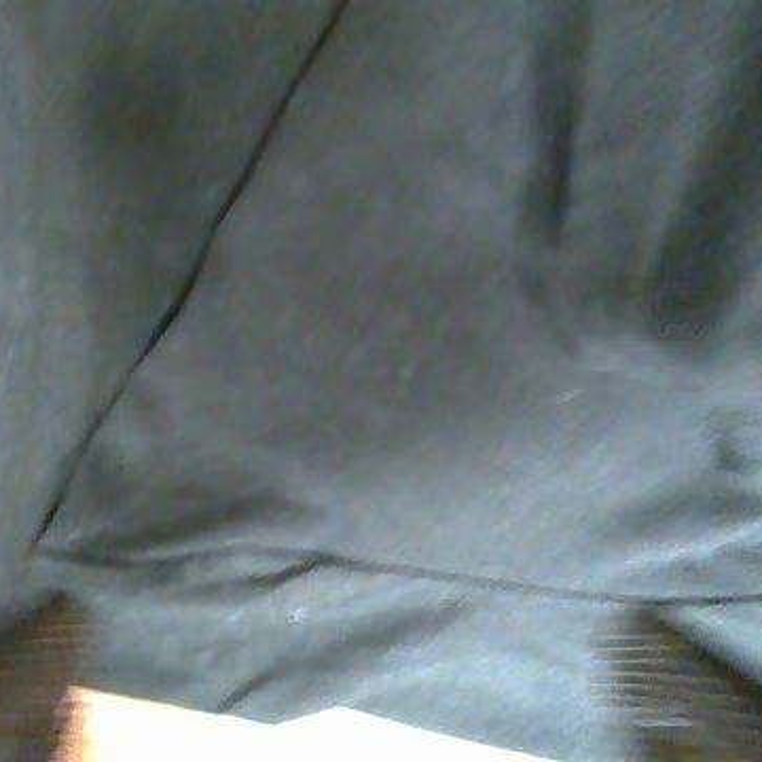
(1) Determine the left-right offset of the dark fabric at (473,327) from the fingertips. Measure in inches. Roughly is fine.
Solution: 1 in right
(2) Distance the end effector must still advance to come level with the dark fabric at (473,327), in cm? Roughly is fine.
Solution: About 7 cm
